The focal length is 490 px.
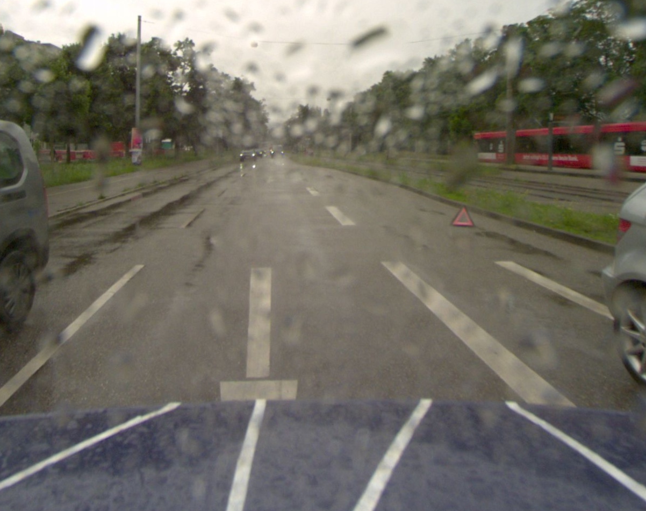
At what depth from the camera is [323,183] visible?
847 inches

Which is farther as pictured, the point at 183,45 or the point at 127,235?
the point at 183,45

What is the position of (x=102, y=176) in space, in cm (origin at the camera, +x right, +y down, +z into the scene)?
(-1108, -381, 2290)

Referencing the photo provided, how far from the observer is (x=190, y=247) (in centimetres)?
800

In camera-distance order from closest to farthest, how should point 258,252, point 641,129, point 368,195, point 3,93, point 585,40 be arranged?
point 258,252 → point 368,195 → point 3,93 → point 641,129 → point 585,40

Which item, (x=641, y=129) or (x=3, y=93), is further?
(x=641, y=129)

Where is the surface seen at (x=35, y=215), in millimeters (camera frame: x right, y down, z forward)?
(-2741, -351, 4337)

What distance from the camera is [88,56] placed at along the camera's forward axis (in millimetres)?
35988

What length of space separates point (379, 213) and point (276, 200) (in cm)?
382

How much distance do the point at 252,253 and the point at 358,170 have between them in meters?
21.7

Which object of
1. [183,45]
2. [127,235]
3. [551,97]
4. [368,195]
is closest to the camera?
[127,235]

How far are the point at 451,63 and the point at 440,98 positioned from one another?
5.54 m

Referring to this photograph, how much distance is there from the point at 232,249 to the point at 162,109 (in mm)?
33850

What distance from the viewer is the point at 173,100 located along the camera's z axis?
123 ft

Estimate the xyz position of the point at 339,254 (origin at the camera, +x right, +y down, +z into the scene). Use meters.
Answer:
(0.18, -0.05, 7.59)

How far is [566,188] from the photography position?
76.0 feet

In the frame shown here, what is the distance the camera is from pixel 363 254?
25.0ft

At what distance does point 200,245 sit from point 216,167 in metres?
32.8

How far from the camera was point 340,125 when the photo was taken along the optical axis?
2919 inches

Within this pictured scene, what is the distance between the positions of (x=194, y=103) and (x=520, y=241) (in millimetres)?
44861

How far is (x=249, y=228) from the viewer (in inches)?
393

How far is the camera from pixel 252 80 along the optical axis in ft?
205

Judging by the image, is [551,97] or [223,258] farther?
[551,97]
